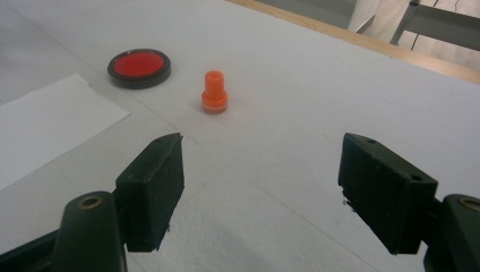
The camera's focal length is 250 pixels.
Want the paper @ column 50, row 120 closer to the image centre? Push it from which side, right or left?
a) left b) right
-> a)
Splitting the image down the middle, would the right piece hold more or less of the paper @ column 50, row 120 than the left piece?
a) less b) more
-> a)
